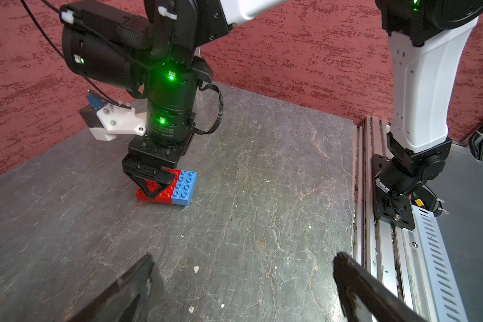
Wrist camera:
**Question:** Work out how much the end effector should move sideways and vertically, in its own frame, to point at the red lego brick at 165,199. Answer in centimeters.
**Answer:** Move the gripper 15.0cm left and 13.0cm down.

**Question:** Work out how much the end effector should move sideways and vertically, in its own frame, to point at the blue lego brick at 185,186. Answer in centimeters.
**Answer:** You'd move 11.6cm left and 11.6cm down.

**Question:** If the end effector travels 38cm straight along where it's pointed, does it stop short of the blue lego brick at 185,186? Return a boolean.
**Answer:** false

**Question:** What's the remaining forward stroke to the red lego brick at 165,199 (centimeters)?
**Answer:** Estimated 21.1cm.

